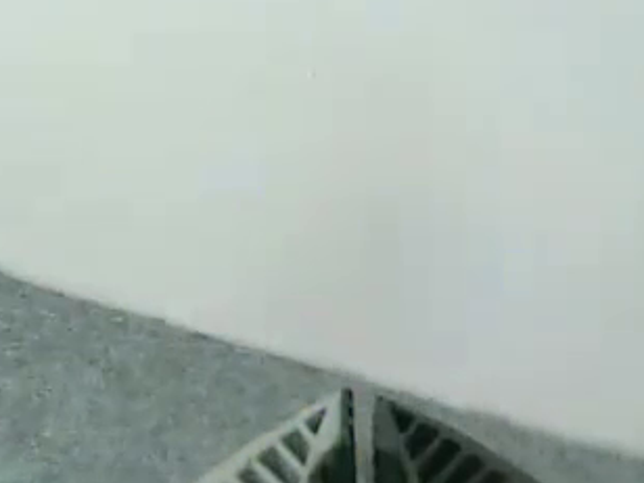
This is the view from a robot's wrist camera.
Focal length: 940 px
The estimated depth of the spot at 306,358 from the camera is 0.574 metres.
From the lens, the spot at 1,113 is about 0.473 metres away.
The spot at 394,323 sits 0.552 metres from the camera.
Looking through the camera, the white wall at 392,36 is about 0.435 metres away.
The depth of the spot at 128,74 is 0.454 metres.
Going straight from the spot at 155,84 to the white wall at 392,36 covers 0.113 metres.
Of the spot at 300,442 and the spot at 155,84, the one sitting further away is the spot at 155,84.
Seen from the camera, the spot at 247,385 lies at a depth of 0.540 metres.
